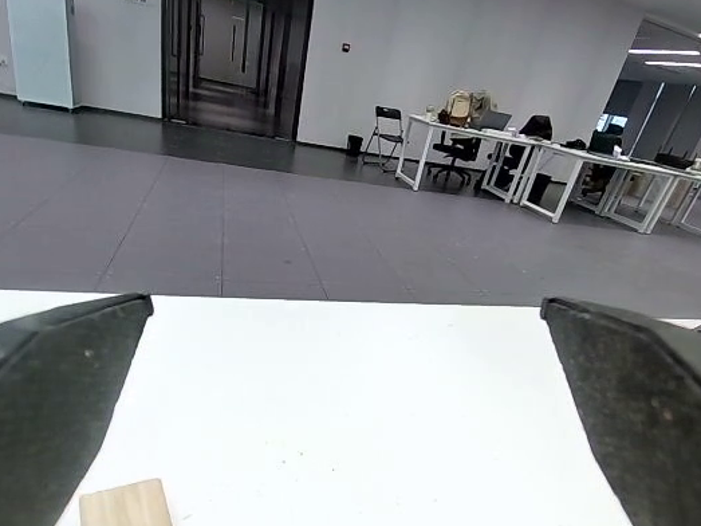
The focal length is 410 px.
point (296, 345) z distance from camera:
363 mm
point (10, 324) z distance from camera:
63 mm
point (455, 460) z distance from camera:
279 mm
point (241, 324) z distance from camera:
378 mm
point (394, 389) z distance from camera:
335 mm
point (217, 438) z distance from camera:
257 mm
